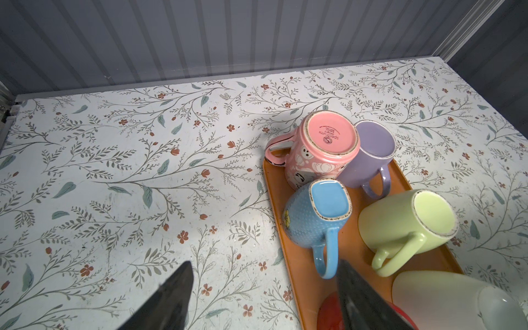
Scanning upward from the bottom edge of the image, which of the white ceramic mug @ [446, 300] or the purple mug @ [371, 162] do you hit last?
The purple mug
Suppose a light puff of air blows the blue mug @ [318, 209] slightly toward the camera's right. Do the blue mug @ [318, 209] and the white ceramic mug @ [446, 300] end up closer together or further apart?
Closer together
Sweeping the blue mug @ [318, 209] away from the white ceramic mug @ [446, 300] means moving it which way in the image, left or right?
Left
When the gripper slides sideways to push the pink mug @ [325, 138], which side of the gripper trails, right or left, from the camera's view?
Left
